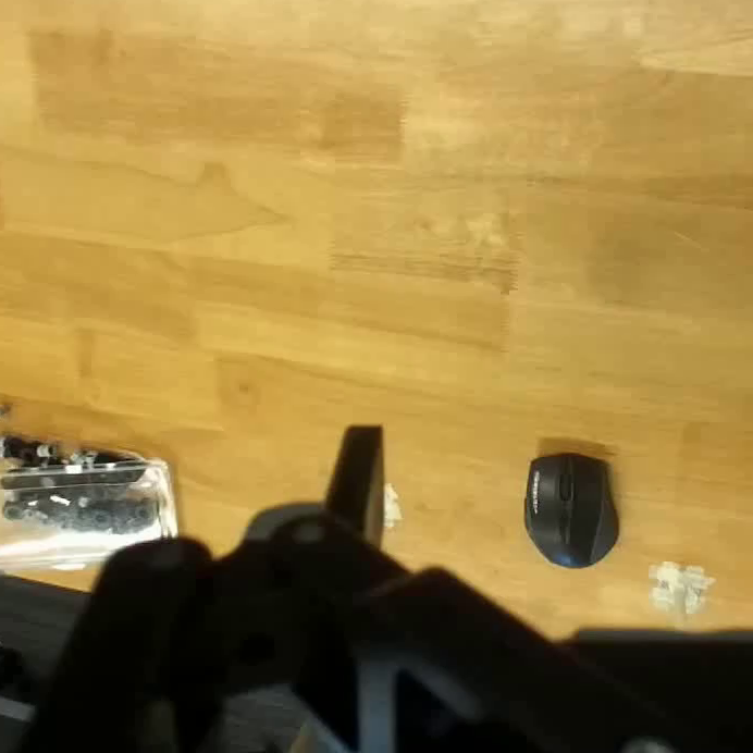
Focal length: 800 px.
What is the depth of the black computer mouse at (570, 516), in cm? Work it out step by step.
Real span ≈ 8.9 cm
Edges: (560, 454), (579, 567)
Span in pixels = sqrt((579 - 560)^2 + (567 - 454)^2) = 115 px
Distance = focal length * real span / span in pixels = 800 * 8.9 / 115 = 61.9 cm
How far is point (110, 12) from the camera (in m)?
0.532
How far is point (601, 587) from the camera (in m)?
0.646
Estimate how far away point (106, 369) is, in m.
0.666
